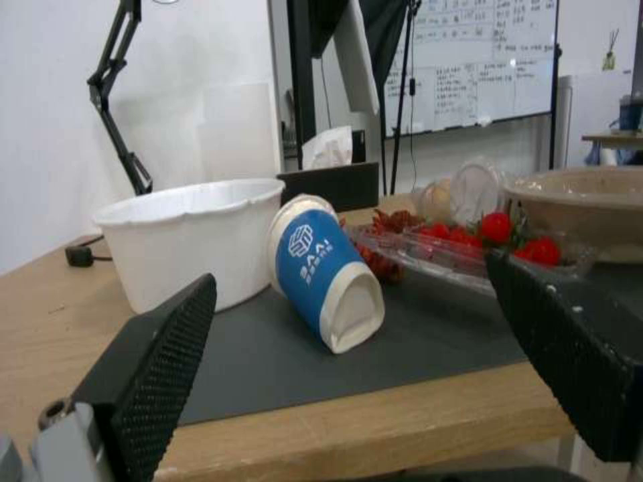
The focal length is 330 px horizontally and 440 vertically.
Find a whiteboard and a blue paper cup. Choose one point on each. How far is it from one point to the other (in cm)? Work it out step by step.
Whiteboard: at (469, 61), depth ≈ 252.6 cm
Blue paper cup: at (327, 278), depth ≈ 26.3 cm
Offset in the image plane ≈ 159.2 cm
Depth offset = 252.6 - 26.3 = 226.3 cm
Distance = sqrt(offset in the image plane^2 + depth offset^2) = sqrt(159.2^2 + 226.3^2) = 276.7 cm
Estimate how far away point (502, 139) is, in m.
2.976
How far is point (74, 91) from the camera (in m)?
0.714
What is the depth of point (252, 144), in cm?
74.4
